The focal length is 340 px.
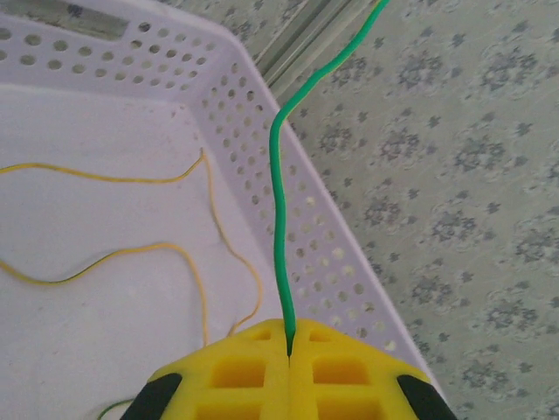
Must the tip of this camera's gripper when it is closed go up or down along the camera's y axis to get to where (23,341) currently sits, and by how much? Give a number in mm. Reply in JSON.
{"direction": "down", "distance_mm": 26}

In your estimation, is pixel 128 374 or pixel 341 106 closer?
pixel 128 374

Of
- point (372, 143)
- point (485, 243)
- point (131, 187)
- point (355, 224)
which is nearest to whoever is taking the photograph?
point (131, 187)

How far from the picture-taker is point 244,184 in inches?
11.72

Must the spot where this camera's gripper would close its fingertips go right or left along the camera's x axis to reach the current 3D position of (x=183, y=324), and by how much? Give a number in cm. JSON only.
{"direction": "left", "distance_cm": 6.5}

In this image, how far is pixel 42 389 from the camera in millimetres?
155

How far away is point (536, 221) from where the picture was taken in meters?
0.351

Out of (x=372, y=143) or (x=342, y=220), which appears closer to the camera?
(x=342, y=220)

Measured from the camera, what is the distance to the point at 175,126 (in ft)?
0.987

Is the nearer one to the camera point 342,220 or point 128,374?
point 128,374

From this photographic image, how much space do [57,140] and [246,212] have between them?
147mm

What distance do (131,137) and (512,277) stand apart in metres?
0.406

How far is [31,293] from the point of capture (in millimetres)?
170

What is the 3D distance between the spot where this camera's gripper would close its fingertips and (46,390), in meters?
0.136

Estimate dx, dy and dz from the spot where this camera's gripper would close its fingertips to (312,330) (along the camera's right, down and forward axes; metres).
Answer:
(0.006, -0.006, -0.010)

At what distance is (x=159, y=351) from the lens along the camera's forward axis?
7.81 inches

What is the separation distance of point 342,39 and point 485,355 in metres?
0.422

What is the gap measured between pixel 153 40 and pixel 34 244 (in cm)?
15.9

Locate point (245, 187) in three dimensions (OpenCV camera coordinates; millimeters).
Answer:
(-33, -20, 298)

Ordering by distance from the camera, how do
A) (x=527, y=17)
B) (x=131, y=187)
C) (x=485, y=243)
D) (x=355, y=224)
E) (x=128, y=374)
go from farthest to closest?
(x=355, y=224), (x=485, y=243), (x=527, y=17), (x=131, y=187), (x=128, y=374)

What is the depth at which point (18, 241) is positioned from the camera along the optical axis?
6.97 inches

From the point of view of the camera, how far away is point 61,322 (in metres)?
0.172

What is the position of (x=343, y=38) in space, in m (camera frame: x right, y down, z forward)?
(0.075, -0.216, 0.429)

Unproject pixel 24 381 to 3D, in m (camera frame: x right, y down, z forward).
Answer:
(-0.117, 0.076, 0.152)

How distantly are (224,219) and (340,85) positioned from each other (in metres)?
0.262

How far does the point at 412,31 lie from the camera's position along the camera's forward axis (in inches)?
15.07

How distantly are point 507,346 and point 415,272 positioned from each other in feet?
0.414
